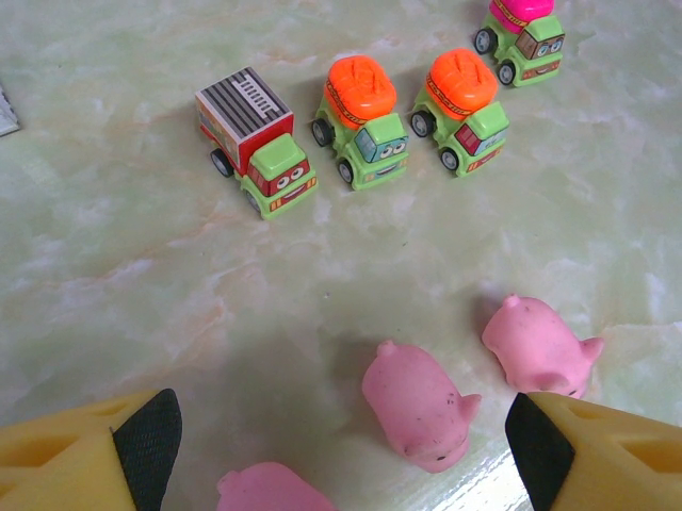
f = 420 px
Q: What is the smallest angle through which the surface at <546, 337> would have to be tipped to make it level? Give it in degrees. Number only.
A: 4
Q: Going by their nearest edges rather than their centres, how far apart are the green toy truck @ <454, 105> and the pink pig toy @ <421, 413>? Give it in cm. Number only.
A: 9
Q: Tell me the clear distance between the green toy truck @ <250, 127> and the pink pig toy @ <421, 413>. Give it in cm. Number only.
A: 7
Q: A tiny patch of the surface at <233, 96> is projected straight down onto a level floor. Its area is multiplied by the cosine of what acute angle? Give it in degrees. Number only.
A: 1
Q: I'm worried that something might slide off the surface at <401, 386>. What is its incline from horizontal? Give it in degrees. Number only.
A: 15
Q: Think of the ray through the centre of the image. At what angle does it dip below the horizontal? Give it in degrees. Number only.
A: 69
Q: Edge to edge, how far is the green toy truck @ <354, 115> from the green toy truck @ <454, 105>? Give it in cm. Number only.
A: 2
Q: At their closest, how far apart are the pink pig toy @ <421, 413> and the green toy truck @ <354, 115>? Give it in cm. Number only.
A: 7
